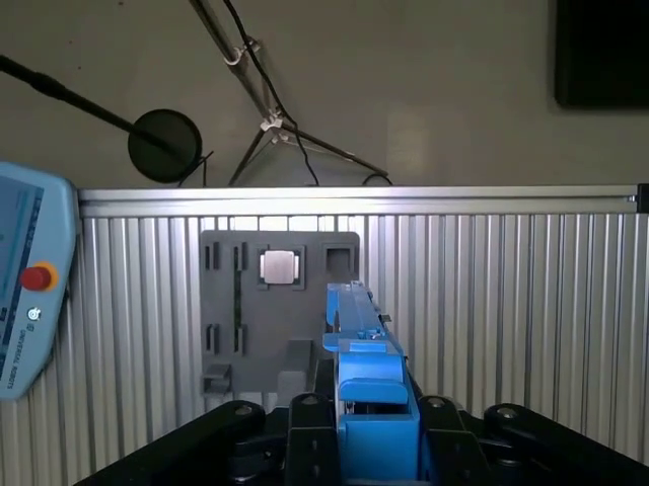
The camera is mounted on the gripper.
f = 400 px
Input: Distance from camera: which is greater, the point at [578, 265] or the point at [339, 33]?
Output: The point at [339, 33].
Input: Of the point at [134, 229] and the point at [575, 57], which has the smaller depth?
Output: The point at [134, 229].
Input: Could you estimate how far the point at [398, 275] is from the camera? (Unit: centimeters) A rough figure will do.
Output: Approx. 53 cm.
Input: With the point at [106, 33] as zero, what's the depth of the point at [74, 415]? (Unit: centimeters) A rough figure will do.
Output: Approx. -75 cm.
